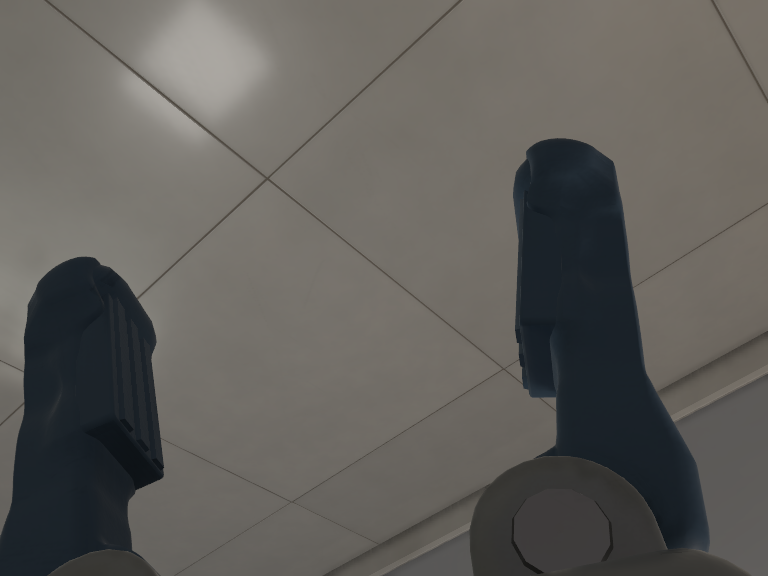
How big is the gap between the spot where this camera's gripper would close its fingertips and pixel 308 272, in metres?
1.35

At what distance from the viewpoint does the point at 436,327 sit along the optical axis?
1606 mm

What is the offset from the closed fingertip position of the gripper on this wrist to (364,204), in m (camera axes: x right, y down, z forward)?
(-0.029, -0.163, 1.239)

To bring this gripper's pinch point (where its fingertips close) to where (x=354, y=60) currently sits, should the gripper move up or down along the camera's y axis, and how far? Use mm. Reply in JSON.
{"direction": "up", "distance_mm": 391}

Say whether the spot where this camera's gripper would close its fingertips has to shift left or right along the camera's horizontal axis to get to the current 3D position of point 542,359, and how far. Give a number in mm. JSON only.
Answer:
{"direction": "right", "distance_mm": 33}

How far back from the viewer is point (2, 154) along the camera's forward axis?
4.021 ft

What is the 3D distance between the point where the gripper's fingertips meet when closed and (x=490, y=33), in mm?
1139

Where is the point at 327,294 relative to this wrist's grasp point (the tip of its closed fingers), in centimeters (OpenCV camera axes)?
(-11.7, 2.2, 138.7)

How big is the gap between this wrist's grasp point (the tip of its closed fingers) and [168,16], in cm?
111.9

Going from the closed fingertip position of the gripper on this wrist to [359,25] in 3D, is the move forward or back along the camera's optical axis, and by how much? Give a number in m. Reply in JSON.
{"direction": "forward", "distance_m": 1.006}

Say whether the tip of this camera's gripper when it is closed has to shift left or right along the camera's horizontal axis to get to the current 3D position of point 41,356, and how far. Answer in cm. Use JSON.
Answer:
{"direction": "left", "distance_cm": 4.3}

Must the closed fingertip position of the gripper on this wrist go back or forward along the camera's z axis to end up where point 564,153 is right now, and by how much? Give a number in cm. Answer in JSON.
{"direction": "back", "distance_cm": 1.8}

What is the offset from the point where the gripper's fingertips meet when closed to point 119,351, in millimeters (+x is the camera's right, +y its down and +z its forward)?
(-30, 17, -19)

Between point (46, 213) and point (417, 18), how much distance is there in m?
0.81

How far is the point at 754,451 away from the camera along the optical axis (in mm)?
1586

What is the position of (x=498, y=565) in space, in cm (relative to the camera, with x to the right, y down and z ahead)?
(1.1, 2.6, 6.3)

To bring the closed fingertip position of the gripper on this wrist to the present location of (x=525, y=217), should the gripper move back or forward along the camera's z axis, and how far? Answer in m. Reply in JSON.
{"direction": "back", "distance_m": 0.020}

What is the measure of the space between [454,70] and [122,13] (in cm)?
56.6

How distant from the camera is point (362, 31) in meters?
1.14

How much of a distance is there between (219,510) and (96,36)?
4.706 ft
